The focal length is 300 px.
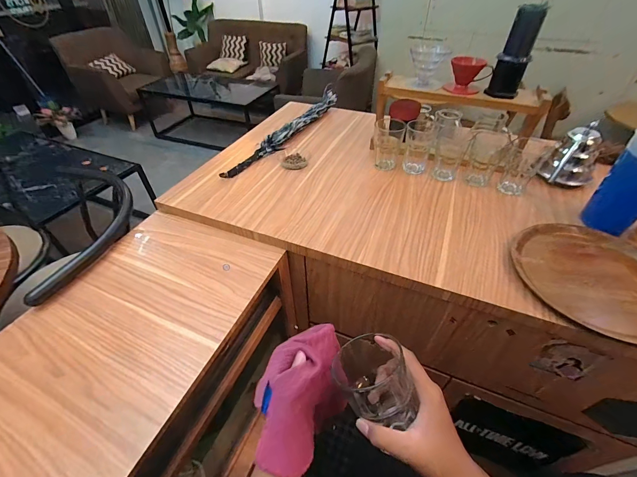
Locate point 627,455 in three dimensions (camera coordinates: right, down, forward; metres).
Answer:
(0.727, 0.511, 0.699)

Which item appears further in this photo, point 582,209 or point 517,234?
point 582,209

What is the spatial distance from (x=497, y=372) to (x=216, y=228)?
0.754 metres

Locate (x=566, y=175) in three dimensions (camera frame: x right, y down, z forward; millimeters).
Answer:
(695, -178, 833)

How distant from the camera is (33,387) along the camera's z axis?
0.486 m

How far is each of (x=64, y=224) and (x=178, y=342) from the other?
1422mm

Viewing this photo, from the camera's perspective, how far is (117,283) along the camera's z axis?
0.636 m

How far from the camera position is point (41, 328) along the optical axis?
55.7 centimetres

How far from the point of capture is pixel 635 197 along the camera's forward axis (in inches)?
25.01

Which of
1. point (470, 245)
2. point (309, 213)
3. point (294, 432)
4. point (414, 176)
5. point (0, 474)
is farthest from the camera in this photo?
point (414, 176)

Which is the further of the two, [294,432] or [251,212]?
[251,212]

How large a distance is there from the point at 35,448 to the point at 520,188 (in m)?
1.107

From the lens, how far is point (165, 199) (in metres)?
0.802

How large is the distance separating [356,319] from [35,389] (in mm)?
639

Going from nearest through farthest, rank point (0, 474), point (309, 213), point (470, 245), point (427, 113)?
point (0, 474) < point (470, 245) < point (309, 213) < point (427, 113)

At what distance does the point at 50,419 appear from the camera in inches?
17.79

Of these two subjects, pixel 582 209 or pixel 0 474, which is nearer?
pixel 0 474

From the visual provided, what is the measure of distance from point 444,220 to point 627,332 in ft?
1.216

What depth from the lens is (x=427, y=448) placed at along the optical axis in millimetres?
325

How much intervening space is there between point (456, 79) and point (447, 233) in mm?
491

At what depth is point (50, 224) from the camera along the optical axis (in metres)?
1.458

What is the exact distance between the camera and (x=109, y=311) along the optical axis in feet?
1.921

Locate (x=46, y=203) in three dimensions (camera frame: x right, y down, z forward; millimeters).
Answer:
(-1488, -195, 1625)
